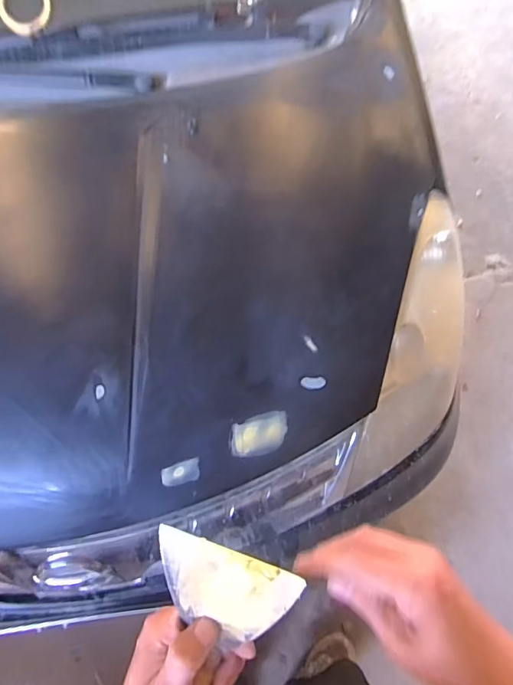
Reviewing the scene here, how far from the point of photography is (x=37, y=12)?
874 millimetres

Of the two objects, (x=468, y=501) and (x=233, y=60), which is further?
(x=468, y=501)

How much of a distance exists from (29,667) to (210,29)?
169.2 centimetres

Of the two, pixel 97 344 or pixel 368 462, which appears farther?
pixel 368 462

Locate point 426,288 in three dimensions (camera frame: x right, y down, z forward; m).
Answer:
(0.290, -0.092, 0.781)

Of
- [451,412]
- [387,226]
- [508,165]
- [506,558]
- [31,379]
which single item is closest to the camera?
[31,379]

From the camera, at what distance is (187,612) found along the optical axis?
12.91 inches

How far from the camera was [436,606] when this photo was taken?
0.286 m

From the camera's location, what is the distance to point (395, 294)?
29.12 inches

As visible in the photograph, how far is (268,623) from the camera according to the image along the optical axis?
30.9 cm

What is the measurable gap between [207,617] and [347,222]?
0.574 m

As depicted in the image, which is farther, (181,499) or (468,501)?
(468,501)

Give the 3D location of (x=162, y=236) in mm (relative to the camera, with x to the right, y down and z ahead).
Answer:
(-143, -162, 700)

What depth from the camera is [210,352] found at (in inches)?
25.81

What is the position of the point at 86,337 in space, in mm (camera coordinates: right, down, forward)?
(-246, -7, 663)

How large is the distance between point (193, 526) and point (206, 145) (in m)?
0.623

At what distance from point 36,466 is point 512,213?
2.184 meters

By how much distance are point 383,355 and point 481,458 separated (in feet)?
3.401

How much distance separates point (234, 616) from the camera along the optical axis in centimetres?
31.6

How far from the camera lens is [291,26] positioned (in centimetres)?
89.8

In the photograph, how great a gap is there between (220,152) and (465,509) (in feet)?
4.321

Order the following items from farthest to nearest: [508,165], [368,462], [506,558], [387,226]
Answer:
[508,165]
[506,558]
[368,462]
[387,226]

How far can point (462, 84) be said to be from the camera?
2419 millimetres
